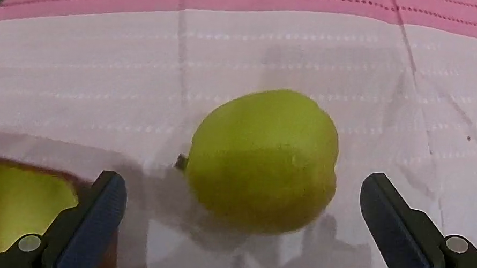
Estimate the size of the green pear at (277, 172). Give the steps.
Actual size ~ 6.0 cm
Edges: (214, 109), (319, 214)
Size in pixels = sqrt((319 - 214)**2 + (214 - 109)**2) = 148 px
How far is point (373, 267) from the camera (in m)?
0.151
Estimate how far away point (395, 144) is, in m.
0.179
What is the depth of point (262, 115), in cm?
12.1
